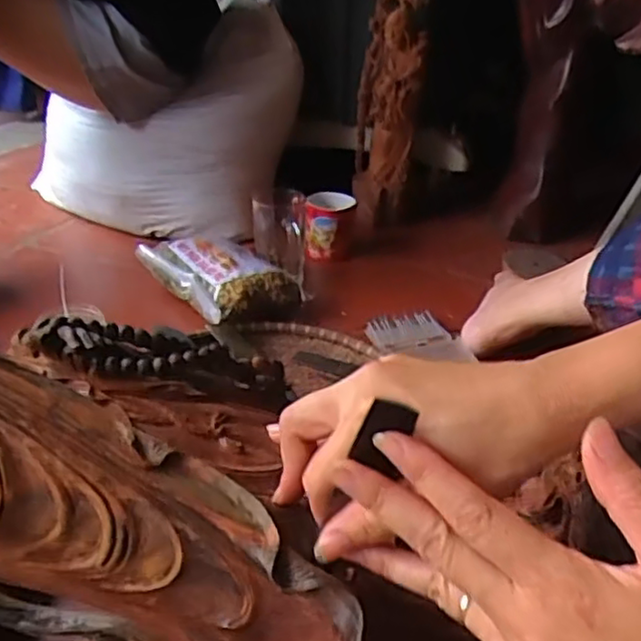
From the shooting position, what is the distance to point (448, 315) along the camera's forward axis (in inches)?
35.54

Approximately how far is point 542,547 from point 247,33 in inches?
39.61

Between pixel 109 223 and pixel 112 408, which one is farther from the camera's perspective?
pixel 109 223

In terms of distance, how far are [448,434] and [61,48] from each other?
931mm

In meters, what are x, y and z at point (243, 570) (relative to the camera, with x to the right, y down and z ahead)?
(-0.035, 0.115, 0.310)

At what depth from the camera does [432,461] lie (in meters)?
0.26

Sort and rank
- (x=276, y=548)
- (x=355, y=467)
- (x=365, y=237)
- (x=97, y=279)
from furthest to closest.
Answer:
1. (x=365, y=237)
2. (x=97, y=279)
3. (x=276, y=548)
4. (x=355, y=467)

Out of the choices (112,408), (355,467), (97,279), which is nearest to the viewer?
(355,467)

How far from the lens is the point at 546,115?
1027 millimetres

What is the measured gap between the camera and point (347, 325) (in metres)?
0.89

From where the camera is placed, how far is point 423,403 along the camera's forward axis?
10.62 inches

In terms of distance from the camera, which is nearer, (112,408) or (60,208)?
(112,408)

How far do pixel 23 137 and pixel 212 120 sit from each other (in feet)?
2.98

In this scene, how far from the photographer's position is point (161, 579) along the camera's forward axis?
0.32 meters

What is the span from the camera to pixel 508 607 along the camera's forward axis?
0.24 meters

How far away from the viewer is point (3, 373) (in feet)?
1.10

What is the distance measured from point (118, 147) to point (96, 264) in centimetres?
18.9

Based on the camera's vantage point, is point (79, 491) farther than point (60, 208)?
No

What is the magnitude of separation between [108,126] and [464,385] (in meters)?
0.92

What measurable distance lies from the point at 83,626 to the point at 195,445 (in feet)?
0.32

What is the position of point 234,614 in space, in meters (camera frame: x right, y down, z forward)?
(-0.040, 0.137, 0.313)

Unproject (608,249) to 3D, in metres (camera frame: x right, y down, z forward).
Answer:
(0.287, -0.071, 0.668)

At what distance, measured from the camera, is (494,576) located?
0.25m
